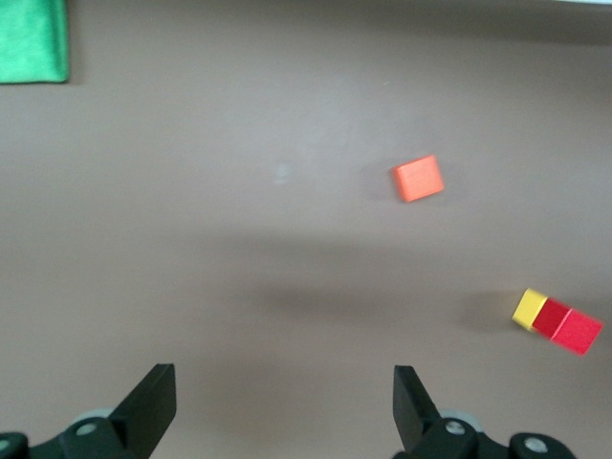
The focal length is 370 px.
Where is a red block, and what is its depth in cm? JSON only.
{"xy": [553, 313], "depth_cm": 48.8}
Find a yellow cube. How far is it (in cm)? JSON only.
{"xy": [532, 301], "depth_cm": 53.7}
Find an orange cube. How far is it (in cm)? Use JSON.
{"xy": [417, 177], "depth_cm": 49.6}
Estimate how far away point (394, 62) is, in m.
0.517
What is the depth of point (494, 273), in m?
0.558
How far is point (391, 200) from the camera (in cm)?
54.6
